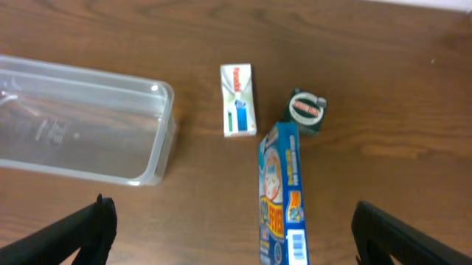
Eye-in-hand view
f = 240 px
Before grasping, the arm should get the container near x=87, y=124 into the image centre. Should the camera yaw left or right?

left

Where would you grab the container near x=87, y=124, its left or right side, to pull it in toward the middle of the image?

right

